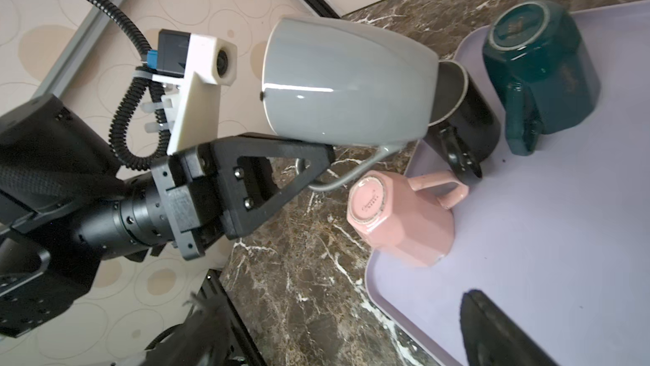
From the camera's view, to catch the handle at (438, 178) before it topples sideways into the dark green mug at (541, 71), put the support on its right or left side? Right.
Which direction, left or right, do you sweep the pink mug at (402, 218) to get it farther from the gripper, as the camera sees it? Right.
Of the handle or the dark green mug at (541, 71), which would a left-moving sweep hit last? The handle.
